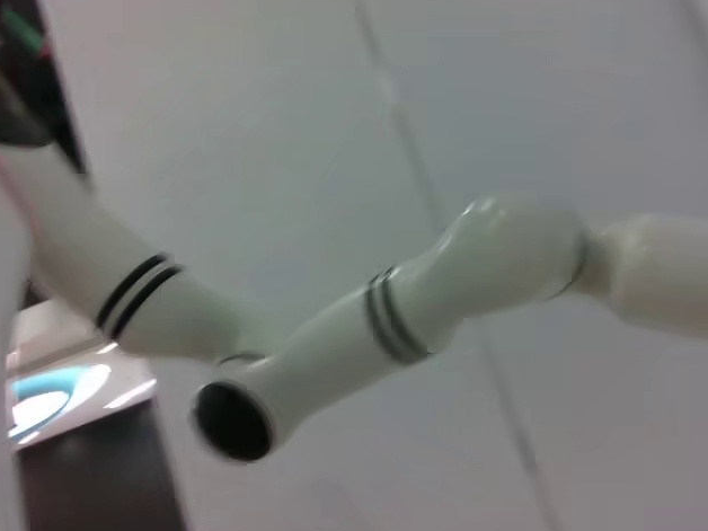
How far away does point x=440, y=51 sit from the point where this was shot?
92.6 cm

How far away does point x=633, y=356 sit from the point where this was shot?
85.5 cm

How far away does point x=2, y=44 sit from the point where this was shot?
193.8 cm

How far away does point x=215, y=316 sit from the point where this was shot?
57.0 cm

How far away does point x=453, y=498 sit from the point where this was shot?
85.2 cm

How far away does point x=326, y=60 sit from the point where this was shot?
93.0 cm

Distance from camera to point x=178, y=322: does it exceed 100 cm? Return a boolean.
false

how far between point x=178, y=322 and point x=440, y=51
56.2 cm

